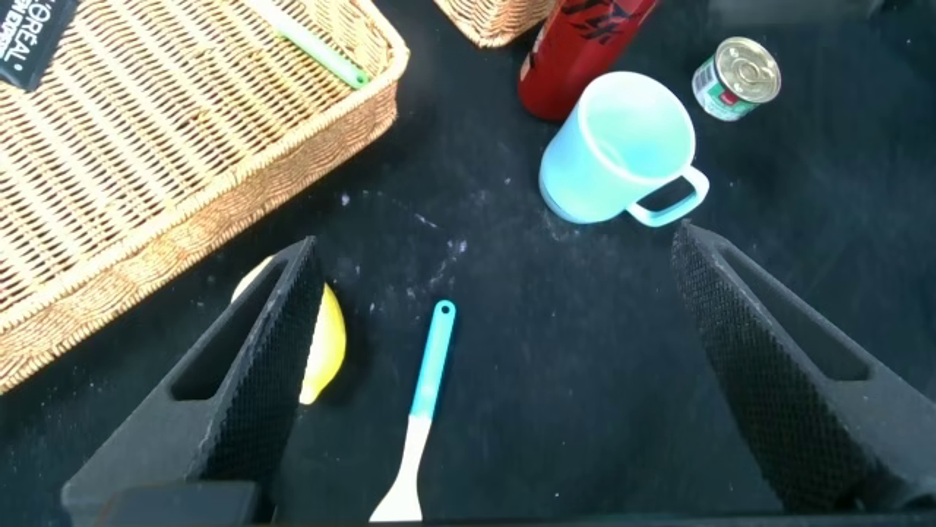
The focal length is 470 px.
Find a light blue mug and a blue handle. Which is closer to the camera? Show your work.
Light blue mug: at (622, 147), depth ≈ 34.6 cm
Blue handle: at (443, 315), depth ≈ 31.4 cm
Compare the depths: 31.4 < 34.6
Answer: blue handle
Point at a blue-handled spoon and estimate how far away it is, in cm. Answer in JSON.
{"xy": [401, 498], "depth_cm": 29.2}
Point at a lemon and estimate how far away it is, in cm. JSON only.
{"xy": [329, 337], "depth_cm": 26.6}
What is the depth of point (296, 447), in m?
0.290
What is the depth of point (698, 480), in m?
0.337
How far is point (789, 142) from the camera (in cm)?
44.6
